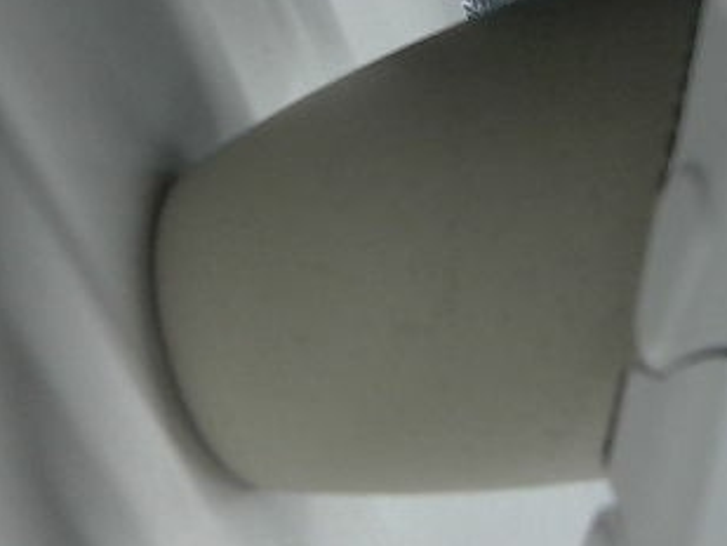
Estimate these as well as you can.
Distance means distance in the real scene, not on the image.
From pixel 191,12 to pixel 457,132 it is 10 cm.
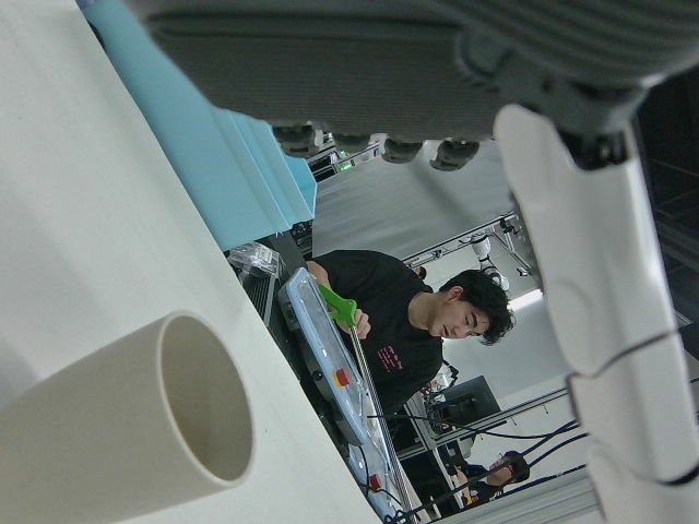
From pixel 589,228 to pixel 6,472 it is 22 cm.
